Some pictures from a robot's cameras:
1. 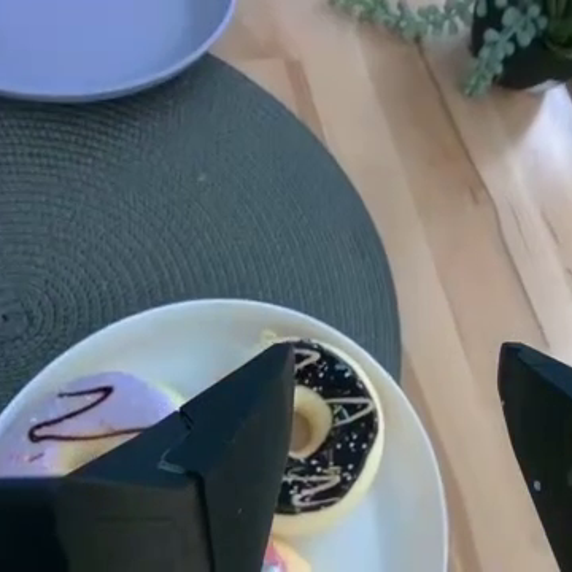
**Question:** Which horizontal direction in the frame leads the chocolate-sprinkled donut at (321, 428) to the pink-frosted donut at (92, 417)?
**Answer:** left

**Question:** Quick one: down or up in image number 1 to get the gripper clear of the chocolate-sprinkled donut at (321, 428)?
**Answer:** up

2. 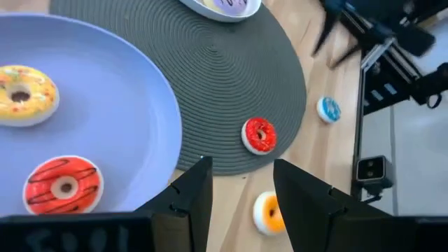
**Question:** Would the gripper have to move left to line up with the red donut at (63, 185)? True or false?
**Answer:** true

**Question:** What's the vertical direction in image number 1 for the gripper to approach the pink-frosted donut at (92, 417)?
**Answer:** down

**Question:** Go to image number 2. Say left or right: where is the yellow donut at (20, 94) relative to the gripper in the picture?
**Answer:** left

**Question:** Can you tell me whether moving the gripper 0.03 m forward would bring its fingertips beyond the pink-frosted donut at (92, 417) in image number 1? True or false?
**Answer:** false

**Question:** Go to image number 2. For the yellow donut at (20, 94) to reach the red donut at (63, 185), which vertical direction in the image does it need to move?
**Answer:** down

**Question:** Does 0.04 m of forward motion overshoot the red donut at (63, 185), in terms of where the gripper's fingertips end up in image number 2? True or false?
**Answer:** false

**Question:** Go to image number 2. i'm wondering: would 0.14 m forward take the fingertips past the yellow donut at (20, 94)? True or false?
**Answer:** true

